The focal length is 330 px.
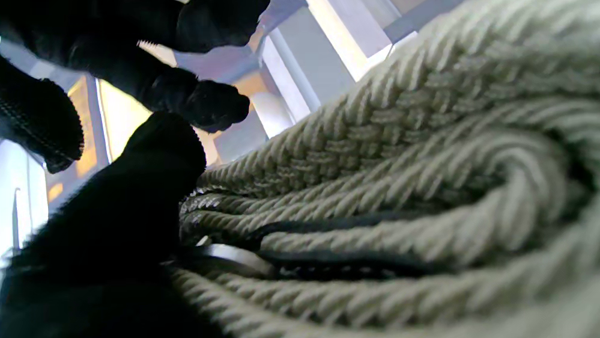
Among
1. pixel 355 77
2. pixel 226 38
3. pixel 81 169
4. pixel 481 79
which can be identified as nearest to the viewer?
pixel 481 79

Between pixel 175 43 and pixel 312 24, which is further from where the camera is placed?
pixel 312 24

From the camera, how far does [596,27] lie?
0.136ft

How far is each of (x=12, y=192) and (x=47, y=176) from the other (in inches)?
5.08

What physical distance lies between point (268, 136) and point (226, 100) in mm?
356

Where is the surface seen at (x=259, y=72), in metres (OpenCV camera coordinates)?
(-0.063, -0.152, 0.518)

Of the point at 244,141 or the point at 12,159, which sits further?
the point at 12,159

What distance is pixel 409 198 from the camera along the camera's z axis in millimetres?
56

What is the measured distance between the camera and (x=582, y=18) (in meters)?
0.042

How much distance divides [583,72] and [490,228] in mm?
25

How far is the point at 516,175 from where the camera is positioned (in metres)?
0.048

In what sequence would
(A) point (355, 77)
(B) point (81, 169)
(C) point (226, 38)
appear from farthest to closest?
(B) point (81, 169) → (A) point (355, 77) → (C) point (226, 38)

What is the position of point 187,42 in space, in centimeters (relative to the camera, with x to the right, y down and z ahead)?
(-5.0, -5.7, 14.8)

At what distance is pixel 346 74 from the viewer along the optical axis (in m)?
0.455

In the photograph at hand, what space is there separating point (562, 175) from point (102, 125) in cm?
76.6

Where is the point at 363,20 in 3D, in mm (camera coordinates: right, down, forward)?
(91, -212, 463)

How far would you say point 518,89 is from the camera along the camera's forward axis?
0.049 m

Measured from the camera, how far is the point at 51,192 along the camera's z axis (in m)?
0.696

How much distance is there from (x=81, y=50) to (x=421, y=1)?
0.428 m

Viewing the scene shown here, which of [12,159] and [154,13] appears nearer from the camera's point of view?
[154,13]

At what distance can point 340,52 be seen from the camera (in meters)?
0.467

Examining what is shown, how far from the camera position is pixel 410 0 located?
44.2 centimetres

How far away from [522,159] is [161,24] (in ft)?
0.492
